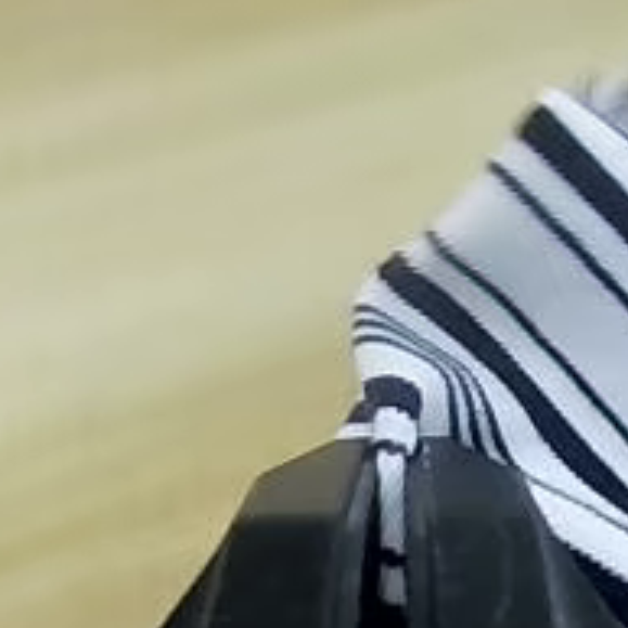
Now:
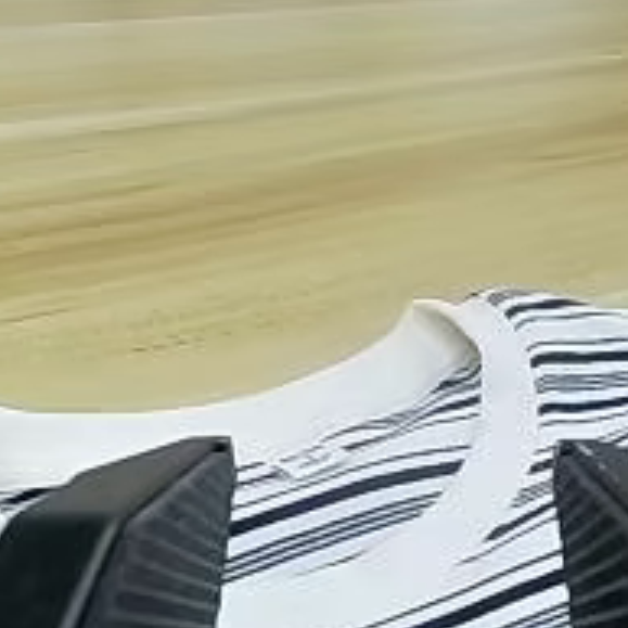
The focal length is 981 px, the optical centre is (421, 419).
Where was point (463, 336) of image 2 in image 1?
out of view
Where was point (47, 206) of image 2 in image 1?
out of view
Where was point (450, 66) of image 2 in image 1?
out of view
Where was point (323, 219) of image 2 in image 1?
out of view
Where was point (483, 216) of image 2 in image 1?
out of view
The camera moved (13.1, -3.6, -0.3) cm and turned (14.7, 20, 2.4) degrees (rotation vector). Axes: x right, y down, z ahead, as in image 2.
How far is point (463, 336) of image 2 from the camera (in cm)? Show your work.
Match in image 1: out of view, so can't triangulate
Depth by eye ≈ 27.4 cm
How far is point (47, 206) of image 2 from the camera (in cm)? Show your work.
Match in image 1: out of view, so can't triangulate
Depth by eye ≈ 34.4 cm
